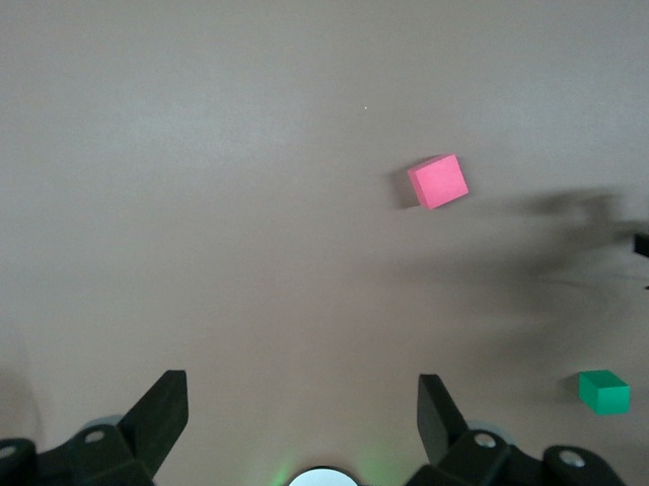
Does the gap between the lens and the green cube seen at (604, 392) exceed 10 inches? yes
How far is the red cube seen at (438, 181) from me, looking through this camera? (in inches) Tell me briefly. 21.6 inches, roughly.
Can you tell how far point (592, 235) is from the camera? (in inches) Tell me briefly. Estimated at 24.4 inches.
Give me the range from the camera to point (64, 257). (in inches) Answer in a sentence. I'd say 25.5 inches.
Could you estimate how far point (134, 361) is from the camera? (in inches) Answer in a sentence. I'd say 27.0 inches.
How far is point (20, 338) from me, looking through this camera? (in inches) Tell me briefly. About 26.8 inches from the camera.
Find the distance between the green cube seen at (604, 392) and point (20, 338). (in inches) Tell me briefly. 38.9 inches or so.
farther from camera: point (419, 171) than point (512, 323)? no
